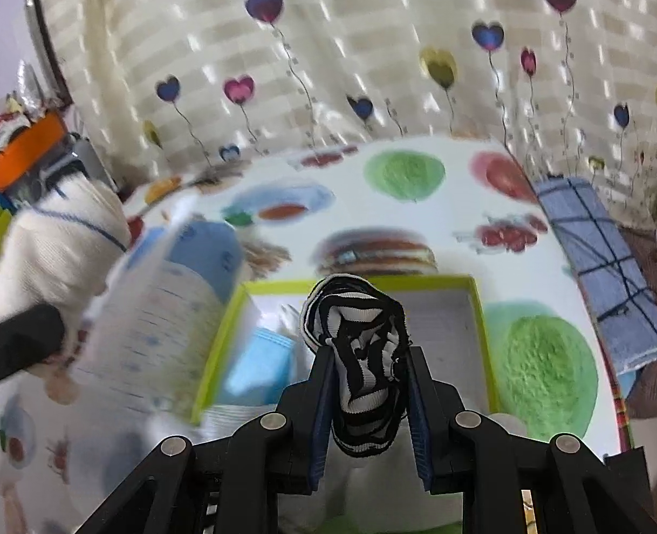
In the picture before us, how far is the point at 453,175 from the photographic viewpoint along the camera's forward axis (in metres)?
0.310

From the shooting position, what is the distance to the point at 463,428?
0.233 ft

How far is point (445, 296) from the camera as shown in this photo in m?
0.194

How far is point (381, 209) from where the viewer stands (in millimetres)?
299

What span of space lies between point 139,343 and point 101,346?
0.122 ft

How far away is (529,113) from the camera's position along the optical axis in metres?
0.433

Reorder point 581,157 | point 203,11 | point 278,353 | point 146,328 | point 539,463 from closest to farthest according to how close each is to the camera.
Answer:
point 539,463 → point 146,328 → point 278,353 → point 203,11 → point 581,157

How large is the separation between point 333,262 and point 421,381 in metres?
0.177

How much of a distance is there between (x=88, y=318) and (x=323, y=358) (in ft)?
1.030

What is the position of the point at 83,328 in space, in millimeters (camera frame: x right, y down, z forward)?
(-263, 62, 278)

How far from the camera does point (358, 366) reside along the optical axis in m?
0.110

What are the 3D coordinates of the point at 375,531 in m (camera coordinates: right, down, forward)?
(0.015, 0.104, 0.100)

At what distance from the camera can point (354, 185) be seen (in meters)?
0.334

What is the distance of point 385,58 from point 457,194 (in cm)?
28.5

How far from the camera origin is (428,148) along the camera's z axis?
356 millimetres

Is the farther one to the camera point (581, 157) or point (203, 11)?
point (581, 157)

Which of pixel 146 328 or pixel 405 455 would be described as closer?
pixel 405 455

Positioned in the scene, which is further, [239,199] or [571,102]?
[571,102]

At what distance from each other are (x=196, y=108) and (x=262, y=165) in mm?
194

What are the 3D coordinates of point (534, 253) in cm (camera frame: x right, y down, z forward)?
(15.8, -1.1, 22.2)

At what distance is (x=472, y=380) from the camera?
166 mm

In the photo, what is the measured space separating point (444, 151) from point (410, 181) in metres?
0.071

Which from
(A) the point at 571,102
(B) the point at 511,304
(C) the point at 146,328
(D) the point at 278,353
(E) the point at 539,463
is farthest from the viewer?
(A) the point at 571,102
